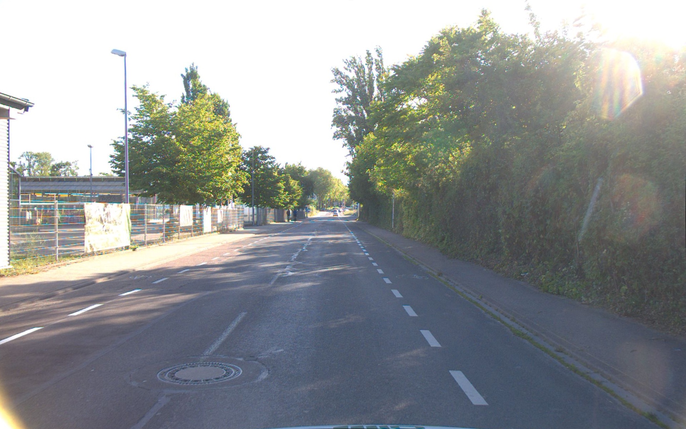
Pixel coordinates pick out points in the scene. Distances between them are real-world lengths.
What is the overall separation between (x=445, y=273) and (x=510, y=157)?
12.1ft

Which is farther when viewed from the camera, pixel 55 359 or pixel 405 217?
pixel 405 217

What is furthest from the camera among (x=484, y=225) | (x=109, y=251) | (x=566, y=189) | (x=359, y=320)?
(x=109, y=251)

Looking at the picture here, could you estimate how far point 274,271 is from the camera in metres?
13.7

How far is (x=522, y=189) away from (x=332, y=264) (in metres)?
5.24

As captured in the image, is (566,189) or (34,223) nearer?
(566,189)

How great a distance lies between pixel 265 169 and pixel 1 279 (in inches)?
2044

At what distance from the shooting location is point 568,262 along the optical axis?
12035 mm

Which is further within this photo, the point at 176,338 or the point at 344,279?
the point at 344,279

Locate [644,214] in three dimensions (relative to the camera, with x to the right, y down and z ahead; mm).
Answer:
(4272, 46, 8340)

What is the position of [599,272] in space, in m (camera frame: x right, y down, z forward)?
(4.27, 1.00, 9.83)

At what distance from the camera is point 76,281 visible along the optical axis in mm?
12551

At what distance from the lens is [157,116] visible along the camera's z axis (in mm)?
27622

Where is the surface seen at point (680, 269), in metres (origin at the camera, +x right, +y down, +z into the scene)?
(4.46, 0.75, 7.76)

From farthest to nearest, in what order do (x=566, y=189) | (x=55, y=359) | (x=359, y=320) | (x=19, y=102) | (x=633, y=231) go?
1. (x=19, y=102)
2. (x=566, y=189)
3. (x=633, y=231)
4. (x=359, y=320)
5. (x=55, y=359)

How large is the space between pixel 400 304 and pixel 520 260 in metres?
5.81

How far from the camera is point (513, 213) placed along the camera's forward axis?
564 inches

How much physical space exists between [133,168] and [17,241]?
1376cm

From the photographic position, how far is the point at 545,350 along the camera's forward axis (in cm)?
644

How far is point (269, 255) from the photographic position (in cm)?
1848

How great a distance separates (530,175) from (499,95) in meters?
2.90

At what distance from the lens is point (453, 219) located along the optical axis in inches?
842

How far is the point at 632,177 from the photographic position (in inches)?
337
